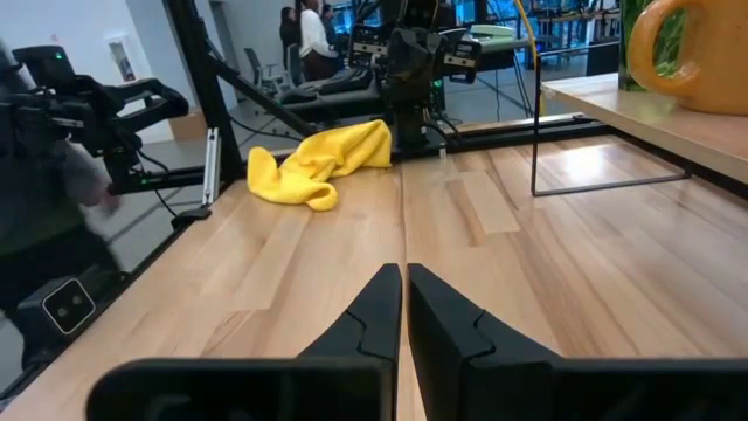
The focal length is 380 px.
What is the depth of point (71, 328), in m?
0.37
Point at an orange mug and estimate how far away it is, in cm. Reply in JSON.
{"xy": [707, 83], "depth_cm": 25.5}
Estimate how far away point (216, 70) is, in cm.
67.7
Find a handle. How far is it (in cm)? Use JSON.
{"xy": [679, 85], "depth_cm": 26.2}
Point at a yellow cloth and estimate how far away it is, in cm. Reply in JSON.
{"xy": [341, 150], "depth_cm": 68.9}
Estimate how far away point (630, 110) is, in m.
0.30
